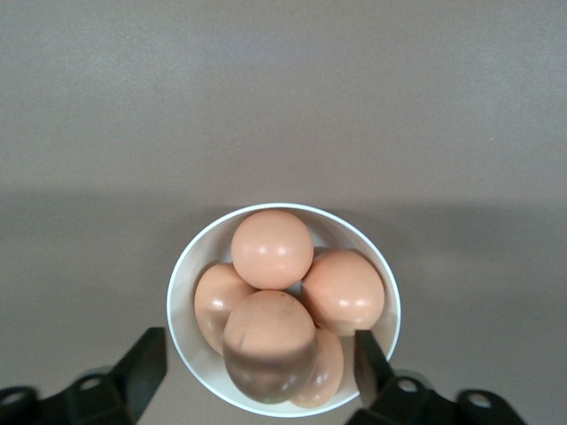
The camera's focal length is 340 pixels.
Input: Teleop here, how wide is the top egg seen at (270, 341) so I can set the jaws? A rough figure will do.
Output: I'd estimate 4 cm.
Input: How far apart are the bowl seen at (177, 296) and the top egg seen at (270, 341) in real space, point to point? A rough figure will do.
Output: Just about 6 cm.
